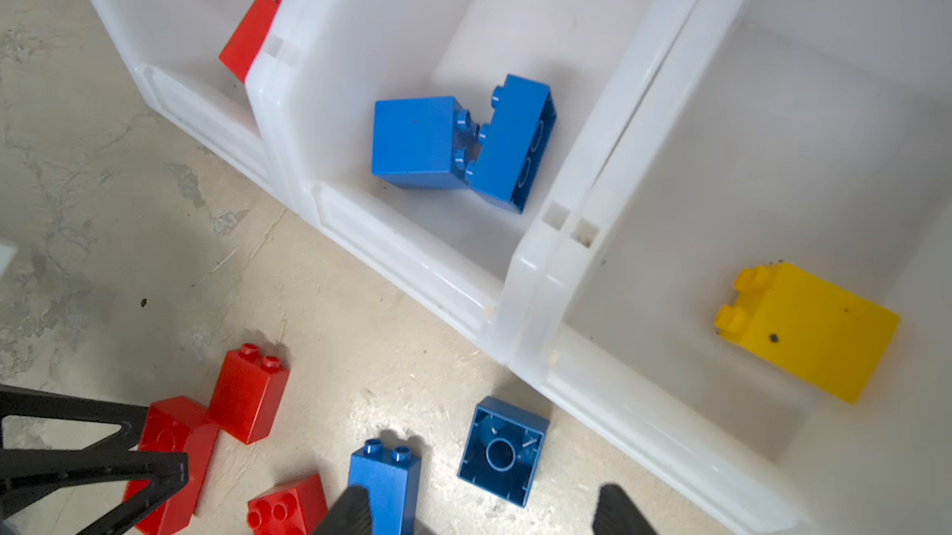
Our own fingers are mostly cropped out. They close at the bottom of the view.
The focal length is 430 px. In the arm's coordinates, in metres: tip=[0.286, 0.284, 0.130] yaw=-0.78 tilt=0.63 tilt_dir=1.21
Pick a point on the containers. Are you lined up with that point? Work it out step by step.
Containers: at (407, 260)
Going straight down, the gripper lands at: (545, 411)
Gap right in the picture ≈ -0.051 m
Gap up in the picture ≈ 0.062 m
Picture right, in the arm's axes = (cos(yaw), sin(yaw)) = (cos(-0.78), sin(-0.78)) = (0.711, -0.703)
Picture up, in the arm's axes = (-sin(yaw), cos(yaw)) = (0.703, 0.711)
Move = gap right × picture right + gap up × picture up = -0.051 × (0.711, -0.703) + 0.062 × (0.703, 0.711) = (0.007, 0.080) m
New position = tip + move = (0.286, 0.284) + (0.007, 0.080) = (0.293, 0.364) m
Length of the move = √(0.007² + 0.080²) = 0.080 m
Lined up (within 0.02 m)? 0.080 ≥ 0.02, so no
